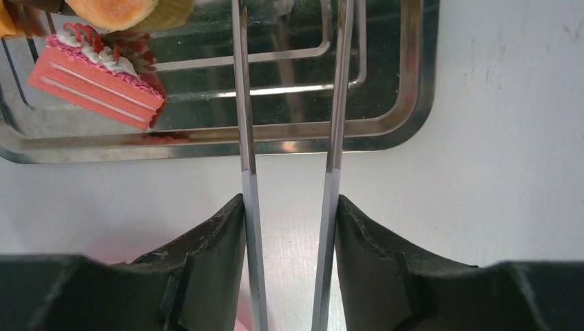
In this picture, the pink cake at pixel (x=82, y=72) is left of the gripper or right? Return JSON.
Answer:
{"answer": "left"}
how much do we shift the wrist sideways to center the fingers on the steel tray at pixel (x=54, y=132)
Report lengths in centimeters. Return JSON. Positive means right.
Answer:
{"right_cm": -19.5}
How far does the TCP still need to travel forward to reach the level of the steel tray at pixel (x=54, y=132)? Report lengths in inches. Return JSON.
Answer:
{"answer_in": 3.6}
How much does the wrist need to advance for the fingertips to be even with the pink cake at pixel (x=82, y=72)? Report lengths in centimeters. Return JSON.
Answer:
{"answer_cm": 8.1}
